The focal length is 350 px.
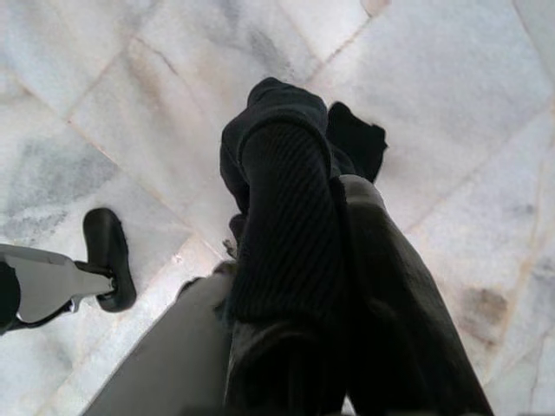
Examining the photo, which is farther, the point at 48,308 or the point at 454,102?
the point at 454,102

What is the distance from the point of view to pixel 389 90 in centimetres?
61.0

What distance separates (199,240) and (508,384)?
0.637m

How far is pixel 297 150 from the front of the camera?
0.073m

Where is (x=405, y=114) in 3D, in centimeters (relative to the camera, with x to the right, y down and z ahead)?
(22.3, -15.6, 61.4)

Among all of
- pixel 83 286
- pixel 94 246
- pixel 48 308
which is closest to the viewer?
pixel 48 308

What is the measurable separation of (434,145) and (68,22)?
683mm

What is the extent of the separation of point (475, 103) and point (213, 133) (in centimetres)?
46.0

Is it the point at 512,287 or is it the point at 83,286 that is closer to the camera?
the point at 83,286

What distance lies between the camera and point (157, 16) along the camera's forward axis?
0.614 meters

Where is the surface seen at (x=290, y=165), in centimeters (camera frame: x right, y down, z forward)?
(0.2, -0.8, 7.1)

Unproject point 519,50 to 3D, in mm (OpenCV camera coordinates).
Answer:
(414, -264, 603)

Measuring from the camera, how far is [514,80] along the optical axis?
606 mm

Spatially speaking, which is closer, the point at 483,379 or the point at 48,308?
the point at 48,308

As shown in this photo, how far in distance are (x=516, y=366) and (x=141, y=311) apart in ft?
2.311

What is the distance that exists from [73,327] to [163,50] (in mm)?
532

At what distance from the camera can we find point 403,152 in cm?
62.0

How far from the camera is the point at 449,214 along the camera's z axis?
629 millimetres

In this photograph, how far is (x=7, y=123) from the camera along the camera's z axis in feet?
2.074

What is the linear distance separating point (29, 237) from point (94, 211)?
14.1cm

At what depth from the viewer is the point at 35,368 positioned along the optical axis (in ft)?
2.165

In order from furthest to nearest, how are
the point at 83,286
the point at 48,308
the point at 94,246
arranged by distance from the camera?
1. the point at 94,246
2. the point at 83,286
3. the point at 48,308

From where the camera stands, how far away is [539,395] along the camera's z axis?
0.659m
